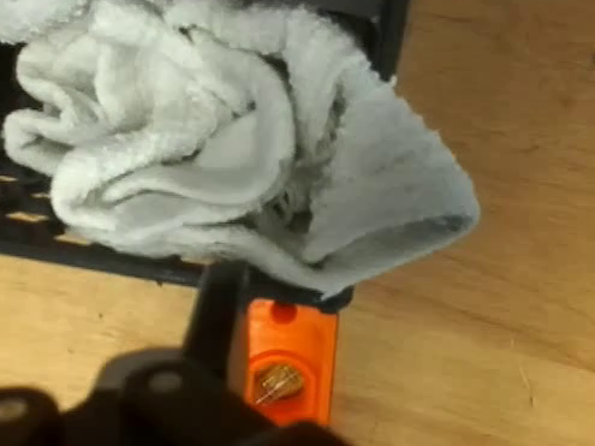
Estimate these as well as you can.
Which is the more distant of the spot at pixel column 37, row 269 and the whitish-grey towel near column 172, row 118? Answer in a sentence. Of the two, the spot at pixel column 37, row 269 and the whitish-grey towel near column 172, row 118, the farther is the spot at pixel column 37, row 269.
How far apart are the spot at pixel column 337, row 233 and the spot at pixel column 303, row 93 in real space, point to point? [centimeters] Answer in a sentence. As the crow flies, the spot at pixel column 337, row 233 to the spot at pixel column 303, row 93 is 3.2 centimetres.
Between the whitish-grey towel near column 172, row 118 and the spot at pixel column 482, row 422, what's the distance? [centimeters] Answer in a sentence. A straight line from the whitish-grey towel near column 172, row 118 to the spot at pixel column 482, row 422 would be 21.5 centimetres long.
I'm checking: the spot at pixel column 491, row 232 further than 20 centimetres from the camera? yes
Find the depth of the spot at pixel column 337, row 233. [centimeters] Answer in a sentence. The camera depth at the spot at pixel column 337, row 233 is 18.9 centimetres.
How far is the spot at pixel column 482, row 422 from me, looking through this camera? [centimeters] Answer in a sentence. The camera depth at the spot at pixel column 482, row 422 is 36.5 centimetres.
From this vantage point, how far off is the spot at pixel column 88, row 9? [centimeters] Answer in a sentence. The camera depth at the spot at pixel column 88, row 9 is 22.5 centimetres.
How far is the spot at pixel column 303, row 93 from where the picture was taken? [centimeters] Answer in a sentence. From where the picture was taken, the spot at pixel column 303, row 93 is about 19.2 centimetres away.
